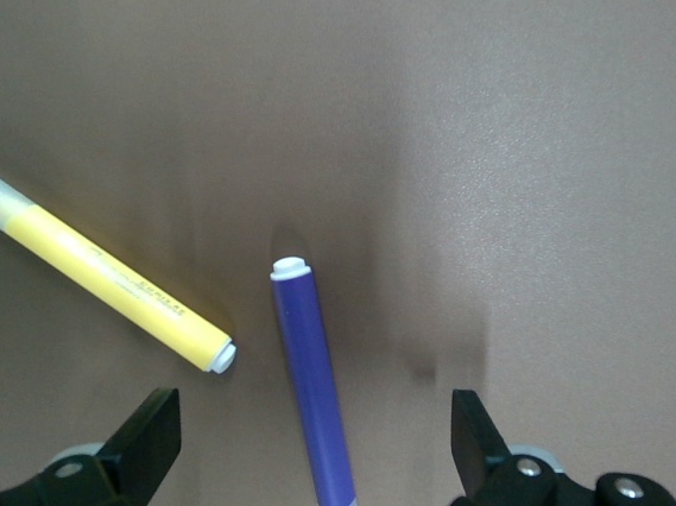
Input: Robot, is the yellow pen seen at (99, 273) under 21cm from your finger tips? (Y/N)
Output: Y
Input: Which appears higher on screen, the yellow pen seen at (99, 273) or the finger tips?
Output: the yellow pen seen at (99, 273)
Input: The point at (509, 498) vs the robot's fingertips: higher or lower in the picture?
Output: lower
